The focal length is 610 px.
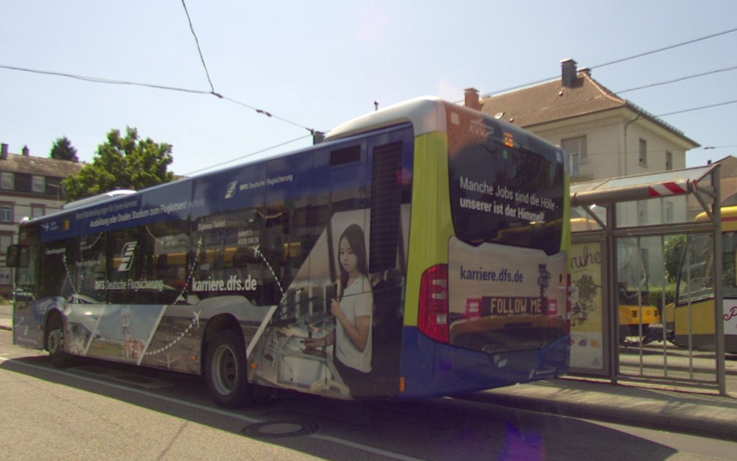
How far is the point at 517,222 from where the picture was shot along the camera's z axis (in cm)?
605

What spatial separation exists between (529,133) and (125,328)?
21.8 ft

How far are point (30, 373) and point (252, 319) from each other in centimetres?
621

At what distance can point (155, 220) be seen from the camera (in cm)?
894

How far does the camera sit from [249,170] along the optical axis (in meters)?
7.34

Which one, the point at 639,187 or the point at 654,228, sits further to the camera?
the point at 654,228

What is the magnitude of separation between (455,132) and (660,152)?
32.9 meters

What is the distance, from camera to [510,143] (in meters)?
5.99

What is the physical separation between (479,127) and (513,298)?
163cm

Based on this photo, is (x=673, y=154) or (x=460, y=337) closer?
(x=460, y=337)

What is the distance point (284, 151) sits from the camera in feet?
22.6

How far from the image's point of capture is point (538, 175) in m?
6.36

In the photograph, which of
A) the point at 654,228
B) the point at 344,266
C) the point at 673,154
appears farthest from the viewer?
the point at 673,154

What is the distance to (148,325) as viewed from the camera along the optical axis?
886 cm

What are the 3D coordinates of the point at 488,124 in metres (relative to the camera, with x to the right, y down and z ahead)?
(1.15, -0.98, 5.77)

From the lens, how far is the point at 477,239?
19.1ft

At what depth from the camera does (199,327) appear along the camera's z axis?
781 centimetres

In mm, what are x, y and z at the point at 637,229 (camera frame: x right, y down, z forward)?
(3559, -14, 7819)

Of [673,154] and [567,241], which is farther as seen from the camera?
[673,154]

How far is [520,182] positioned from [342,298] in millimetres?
2098

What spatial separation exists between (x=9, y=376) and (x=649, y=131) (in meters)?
31.7

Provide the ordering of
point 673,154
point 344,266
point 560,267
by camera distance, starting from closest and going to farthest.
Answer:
point 344,266, point 560,267, point 673,154

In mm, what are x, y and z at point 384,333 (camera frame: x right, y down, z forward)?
(148, 886, 5403)
